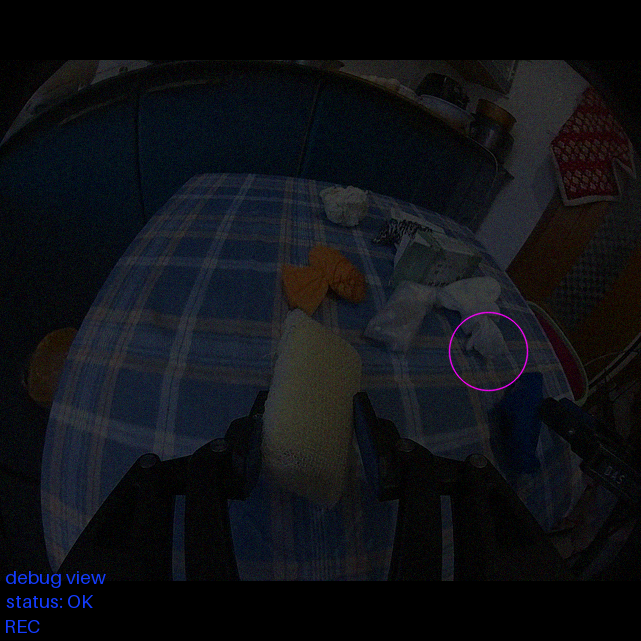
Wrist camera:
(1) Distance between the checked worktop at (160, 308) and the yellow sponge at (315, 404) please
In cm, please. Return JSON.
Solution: {"answer_cm": 13.8}
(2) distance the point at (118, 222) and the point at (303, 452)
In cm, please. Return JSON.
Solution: {"answer_cm": 58.5}
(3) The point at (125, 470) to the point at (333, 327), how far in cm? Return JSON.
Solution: {"answer_cm": 16.7}
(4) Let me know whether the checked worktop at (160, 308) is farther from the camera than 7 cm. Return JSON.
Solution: {"answer": true}
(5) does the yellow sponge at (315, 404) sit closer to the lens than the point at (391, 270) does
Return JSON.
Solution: {"answer": true}
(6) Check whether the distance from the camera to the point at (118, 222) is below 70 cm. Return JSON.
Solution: {"answer": true}
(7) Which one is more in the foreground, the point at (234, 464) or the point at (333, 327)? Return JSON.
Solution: {"answer": "point at (234, 464)"}
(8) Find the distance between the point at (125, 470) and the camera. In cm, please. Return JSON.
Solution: {"answer_cm": 8.9}
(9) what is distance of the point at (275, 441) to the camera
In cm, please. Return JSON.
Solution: {"answer_cm": 8.5}
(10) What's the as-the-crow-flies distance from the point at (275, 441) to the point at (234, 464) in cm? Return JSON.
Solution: {"answer_cm": 2.0}
